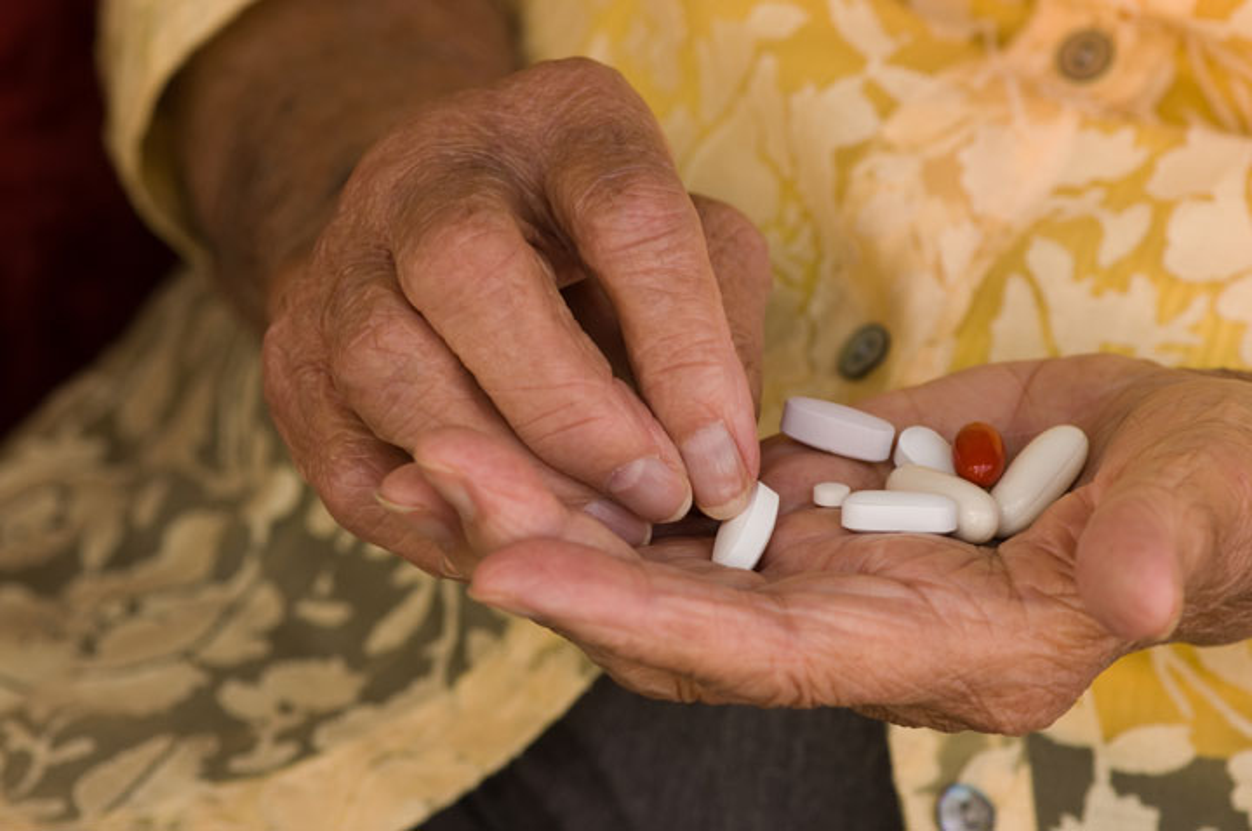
Question: Which one is closer to the lens, the pill at (839, 430) or the surface at (308, 204), in this image?
Answer: pill at (839, 430)

Question: Is it more than 20 centimeters from the camera to the surface at (1021, 624)?
Answer: yes

Question: The surface at (649, 605) to the pill at (839, 430), how far? Use centimetres. Number only.
Answer: 7.3

Question: Is the camera more than 60 centimeters away from the surface at (658, 324)?
Answer: no

Question: How far off is the surface at (649, 605) from whoever took this picture? Use centimetres. Number only.
Answer: 25.0

